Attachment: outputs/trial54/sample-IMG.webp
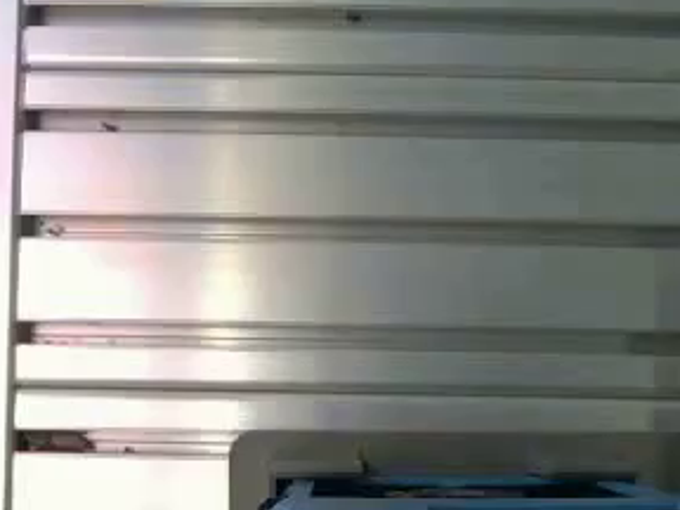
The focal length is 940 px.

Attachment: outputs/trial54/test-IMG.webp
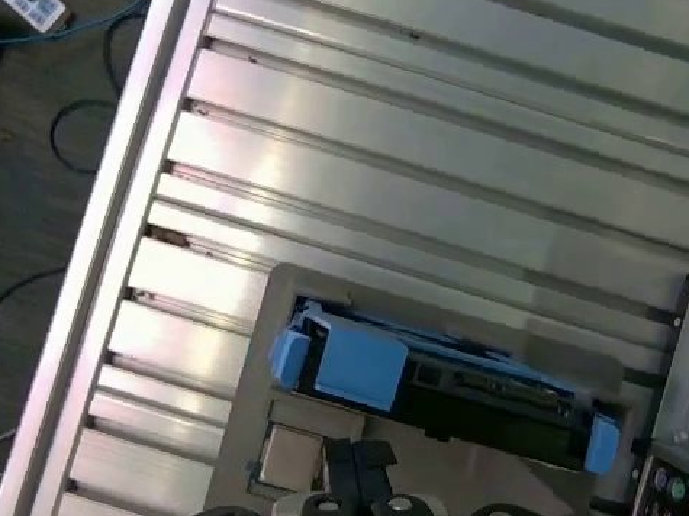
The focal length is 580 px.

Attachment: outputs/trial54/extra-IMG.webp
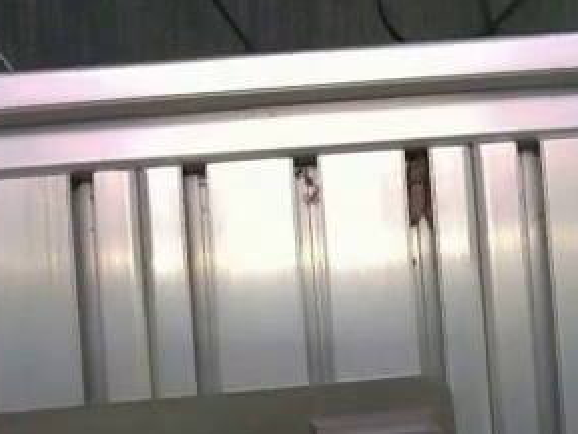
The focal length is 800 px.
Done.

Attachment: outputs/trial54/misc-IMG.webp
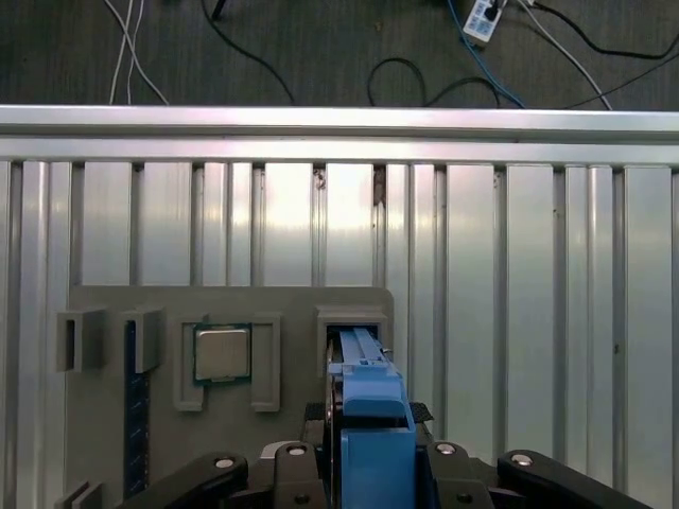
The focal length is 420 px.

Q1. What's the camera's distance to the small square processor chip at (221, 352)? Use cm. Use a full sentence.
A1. In camera coordinates, the small square processor chip at (221, 352) has a depth of 25.6 centimeters.

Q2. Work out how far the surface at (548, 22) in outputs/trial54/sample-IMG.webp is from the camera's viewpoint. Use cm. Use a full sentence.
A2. The surface at (548, 22) in outputs/trial54/sample-IMG.webp sits 36.7 centimeters from the camera.

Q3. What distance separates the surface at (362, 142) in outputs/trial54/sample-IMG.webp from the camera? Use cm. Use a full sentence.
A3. The surface at (362, 142) in outputs/trial54/sample-IMG.webp lies at roughly 35.8 centimeters from the camera.

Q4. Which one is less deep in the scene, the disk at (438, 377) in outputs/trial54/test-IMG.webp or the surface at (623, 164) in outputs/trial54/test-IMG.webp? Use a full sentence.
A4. Of the disk at (438, 377) in outputs/trial54/test-IMG.webp and the surface at (623, 164) in outputs/trial54/test-IMG.webp, the shallower in depth is the disk at (438, 377) in outputs/trial54/test-IMG.webp.

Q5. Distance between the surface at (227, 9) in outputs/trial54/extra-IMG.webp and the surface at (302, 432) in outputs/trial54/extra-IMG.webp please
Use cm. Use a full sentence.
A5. From the surface at (227, 9) in outputs/trial54/extra-IMG.webp to the surface at (302, 432) in outputs/trial54/extra-IMG.webp it is 99.9 centimeters.

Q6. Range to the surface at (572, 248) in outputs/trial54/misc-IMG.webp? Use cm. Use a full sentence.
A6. From where the picture was taken, the surface at (572, 248) in outputs/trial54/misc-IMG.webp is about 27.9 centimeters away.

